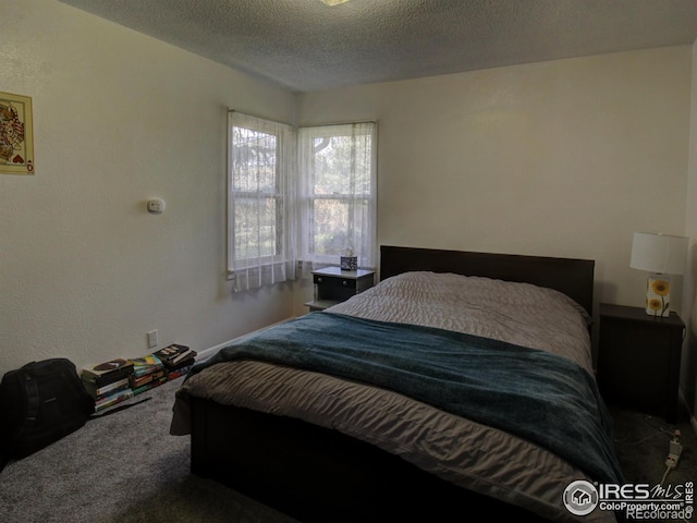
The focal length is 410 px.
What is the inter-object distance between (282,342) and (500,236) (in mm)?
2291

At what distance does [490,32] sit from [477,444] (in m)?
2.55

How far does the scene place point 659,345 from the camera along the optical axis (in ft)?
8.48

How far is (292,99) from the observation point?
4.29 meters

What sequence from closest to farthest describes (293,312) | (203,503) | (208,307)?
(203,503), (208,307), (293,312)

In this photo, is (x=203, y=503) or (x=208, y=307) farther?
(x=208, y=307)

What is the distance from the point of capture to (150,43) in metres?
2.90

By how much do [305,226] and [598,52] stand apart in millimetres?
2914

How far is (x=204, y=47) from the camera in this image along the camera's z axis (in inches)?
121

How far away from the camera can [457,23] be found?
2.54 m

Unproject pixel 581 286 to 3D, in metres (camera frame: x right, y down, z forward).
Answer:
(1.78, 0.19, 3.10)

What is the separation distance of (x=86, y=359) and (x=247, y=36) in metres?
2.43

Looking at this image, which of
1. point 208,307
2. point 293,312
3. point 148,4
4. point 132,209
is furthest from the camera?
point 293,312

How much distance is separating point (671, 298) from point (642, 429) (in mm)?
1108

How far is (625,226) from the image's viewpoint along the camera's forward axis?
3.06 metres

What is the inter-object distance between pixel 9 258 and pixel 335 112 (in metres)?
2.98

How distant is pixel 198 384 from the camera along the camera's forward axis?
1.88m

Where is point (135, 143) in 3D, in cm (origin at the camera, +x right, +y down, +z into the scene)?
(-151, -84, 287)

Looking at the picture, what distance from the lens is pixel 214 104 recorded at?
3.42 m

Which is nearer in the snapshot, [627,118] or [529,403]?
[529,403]

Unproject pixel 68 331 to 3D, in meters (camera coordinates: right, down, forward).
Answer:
(-1.77, 0.44, 2.55)

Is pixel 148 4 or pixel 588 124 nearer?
pixel 148 4

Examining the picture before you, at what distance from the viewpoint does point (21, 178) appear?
230cm
